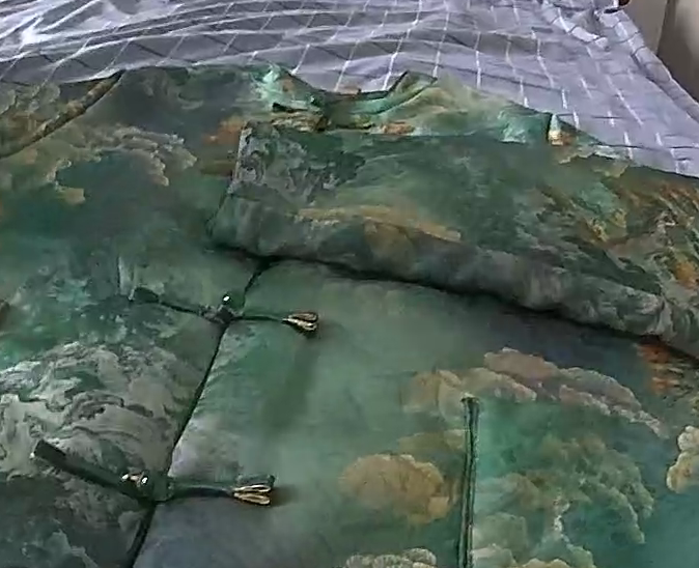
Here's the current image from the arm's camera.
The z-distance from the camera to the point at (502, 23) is 106.4 centimetres.
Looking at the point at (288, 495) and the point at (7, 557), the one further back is the point at (288, 495).
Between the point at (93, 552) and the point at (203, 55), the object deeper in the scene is the point at (203, 55).
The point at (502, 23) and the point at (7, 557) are 112.9 centimetres apart.
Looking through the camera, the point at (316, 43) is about 77.8 centimetres away.
